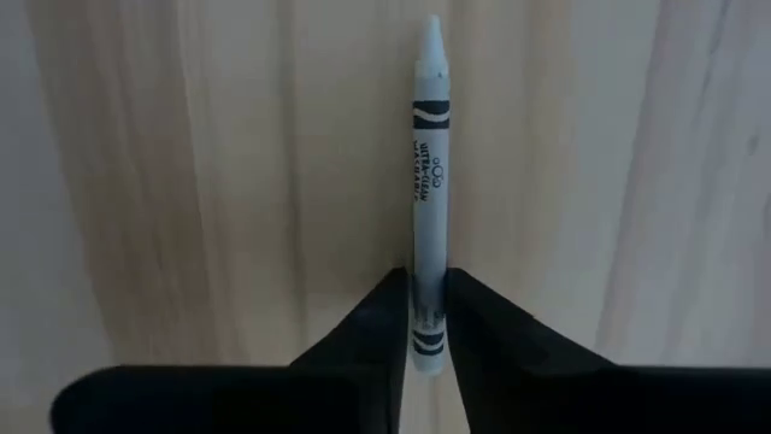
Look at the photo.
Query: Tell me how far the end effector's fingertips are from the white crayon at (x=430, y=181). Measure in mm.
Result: 37 mm
